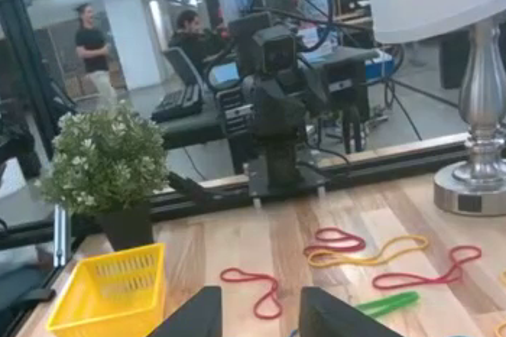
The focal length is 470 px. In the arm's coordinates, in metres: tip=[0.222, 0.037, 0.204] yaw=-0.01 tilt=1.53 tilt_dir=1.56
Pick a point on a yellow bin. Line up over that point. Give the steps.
Yellow bin: pixel (94, 333)
Spot straight below the gripper: below the picture
Gap right in the picture ≈ -0.166 m
Gap up in the picture ≈ 0.288 m
Picture right, in the arm's axes = (cos(yaw), sin(yaw)) = (cos(-0.01), sin(-0.01)) = (1.000, -0.010)
Picture up, in the arm's axes = (-sin(yaw), cos(yaw)) = (0.010, 1.000)
Move = gap right × picture right + gap up × picture up = -0.166 × (1.000, -0.010) + 0.288 × (0.010, 1.000) = (-0.163, 0.290) m
Goal = tip + move = (0.222, 0.037) + (-0.163, 0.290) = (0.059, 0.327) m
Distance to move = √((-0.163)² + 0.290²) = 0.333 m
Lined up before the move (within 0.02 m)? 0.333 ≥ 0.02, so no
